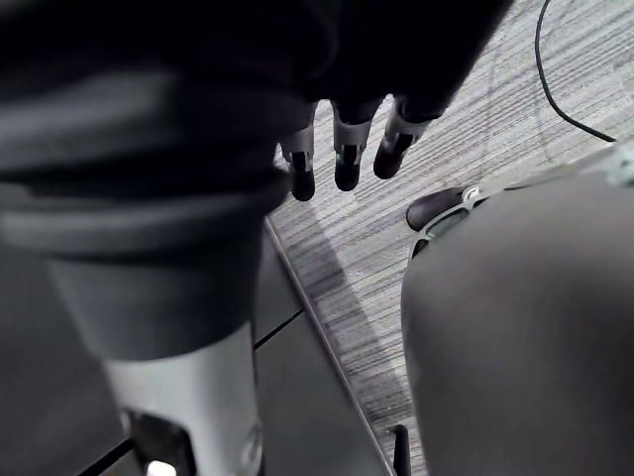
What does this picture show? It shows a close view of a robotic hand above a streaky grey floor, with a big rounded grey object on the right and dark panels on the lower left.
How far does the camera sit from the floor at (476, 109)? Roughly is fine. 532 mm.
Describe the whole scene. A dark robotic hand with grey and black fingers hangs over a floor with a streaky grey pattern. A large, smooth grey object fills much of the right side, and a thin cable lies on the floor near the top right. Dark panels with a straight edge take up the lower left, partly behind a blurry black and silver part.
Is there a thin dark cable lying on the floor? Yes, a thin dark cable curves across the floor at the top right.
